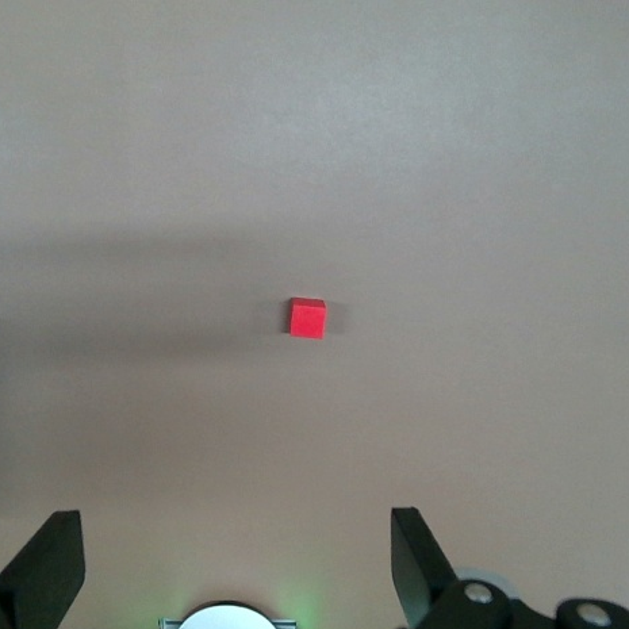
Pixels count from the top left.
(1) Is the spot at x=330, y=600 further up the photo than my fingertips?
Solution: no
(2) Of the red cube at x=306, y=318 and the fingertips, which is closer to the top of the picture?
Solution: the red cube at x=306, y=318
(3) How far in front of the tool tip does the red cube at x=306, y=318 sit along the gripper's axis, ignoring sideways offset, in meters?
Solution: ~0.39m
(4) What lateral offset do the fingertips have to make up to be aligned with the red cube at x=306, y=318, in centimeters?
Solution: 5cm to the right
